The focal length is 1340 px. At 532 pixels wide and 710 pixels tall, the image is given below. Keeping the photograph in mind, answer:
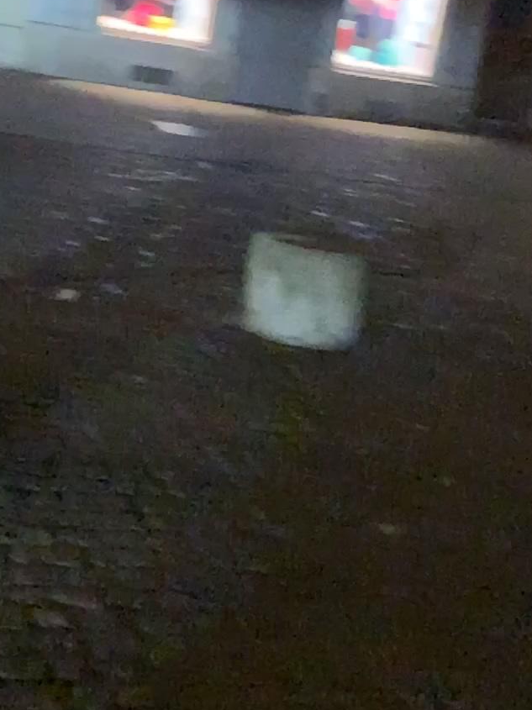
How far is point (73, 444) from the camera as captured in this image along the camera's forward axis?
3801 mm

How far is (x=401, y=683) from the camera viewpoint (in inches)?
109

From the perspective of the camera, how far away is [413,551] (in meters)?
3.48

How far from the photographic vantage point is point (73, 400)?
164 inches

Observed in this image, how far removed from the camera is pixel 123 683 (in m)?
2.58

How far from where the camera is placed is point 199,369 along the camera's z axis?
469 centimetres

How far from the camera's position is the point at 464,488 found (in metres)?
4.01

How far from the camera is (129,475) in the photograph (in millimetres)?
3643
